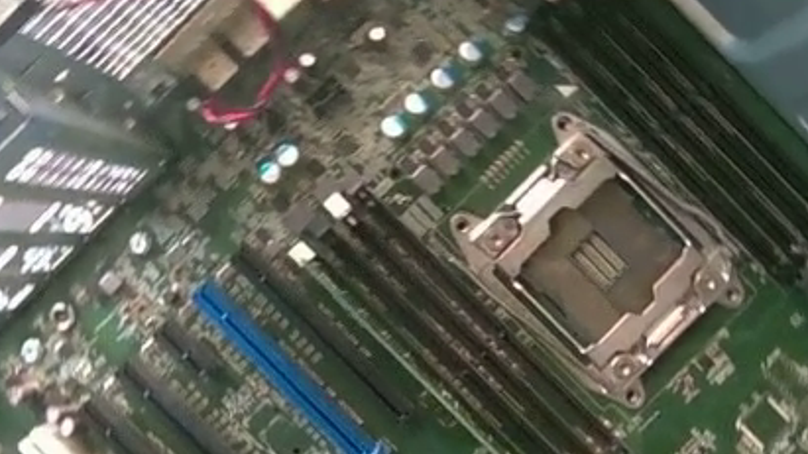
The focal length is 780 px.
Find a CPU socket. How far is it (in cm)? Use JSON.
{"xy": [596, 252], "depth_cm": 30.7}
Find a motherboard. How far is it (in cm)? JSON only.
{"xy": [512, 246], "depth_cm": 29.8}
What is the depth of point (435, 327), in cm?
30.4
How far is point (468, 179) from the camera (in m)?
0.306
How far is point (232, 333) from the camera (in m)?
0.293
